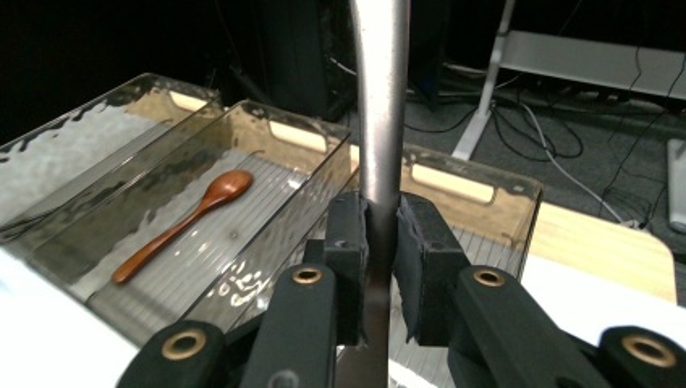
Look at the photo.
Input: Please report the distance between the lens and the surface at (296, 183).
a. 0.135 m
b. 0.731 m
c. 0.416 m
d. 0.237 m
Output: c.
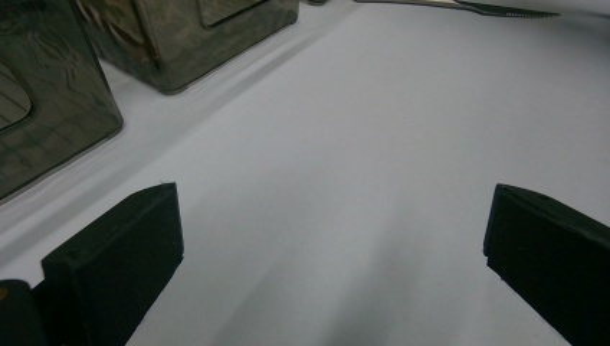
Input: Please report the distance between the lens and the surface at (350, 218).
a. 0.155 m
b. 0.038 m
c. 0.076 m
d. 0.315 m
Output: a.
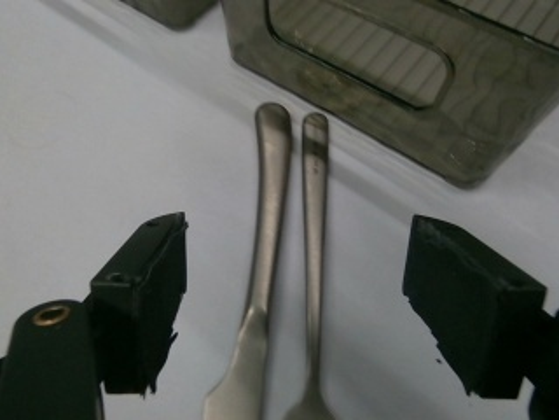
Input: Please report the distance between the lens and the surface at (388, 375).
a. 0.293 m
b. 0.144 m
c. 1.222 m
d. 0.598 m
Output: b.
